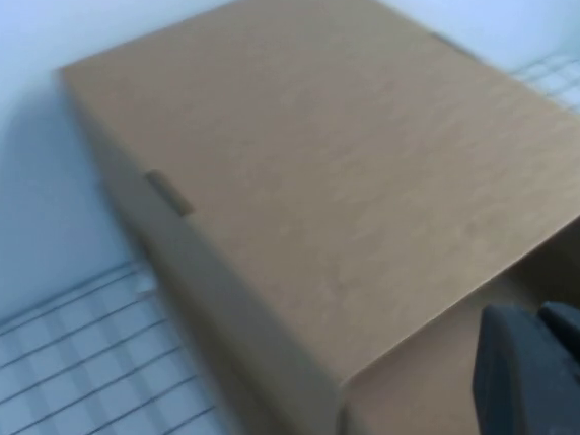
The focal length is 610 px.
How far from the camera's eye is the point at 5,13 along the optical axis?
448mm

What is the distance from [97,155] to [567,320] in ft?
1.472

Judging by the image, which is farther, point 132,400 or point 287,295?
point 132,400

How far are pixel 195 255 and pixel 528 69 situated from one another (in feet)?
2.056

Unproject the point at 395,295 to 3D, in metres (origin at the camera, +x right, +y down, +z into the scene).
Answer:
(0.058, 0.043, 0.339)

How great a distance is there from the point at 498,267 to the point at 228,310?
170 mm

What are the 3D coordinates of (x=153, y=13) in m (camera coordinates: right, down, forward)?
(-0.113, -0.169, 0.513)

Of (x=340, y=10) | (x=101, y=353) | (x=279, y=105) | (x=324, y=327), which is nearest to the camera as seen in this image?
(x=324, y=327)

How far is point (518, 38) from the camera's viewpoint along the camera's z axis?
791 mm

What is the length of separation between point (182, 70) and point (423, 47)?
0.194 metres

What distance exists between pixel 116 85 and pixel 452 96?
0.828 ft

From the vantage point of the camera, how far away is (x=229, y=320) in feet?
1.355

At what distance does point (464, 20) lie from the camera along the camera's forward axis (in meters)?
0.714

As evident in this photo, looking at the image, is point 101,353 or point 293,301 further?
point 101,353

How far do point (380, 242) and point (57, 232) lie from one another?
14.50 inches

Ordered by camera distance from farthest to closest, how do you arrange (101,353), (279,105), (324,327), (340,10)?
(101,353) > (340,10) > (279,105) > (324,327)

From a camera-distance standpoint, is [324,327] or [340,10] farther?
[340,10]

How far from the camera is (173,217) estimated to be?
0.396 meters

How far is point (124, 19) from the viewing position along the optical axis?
50.2 centimetres

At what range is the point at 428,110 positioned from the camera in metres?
0.447

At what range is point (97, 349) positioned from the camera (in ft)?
1.993

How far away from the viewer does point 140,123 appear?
1.438ft

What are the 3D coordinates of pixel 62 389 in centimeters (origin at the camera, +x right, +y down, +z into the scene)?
(-21.4, 16.2, 58.1)
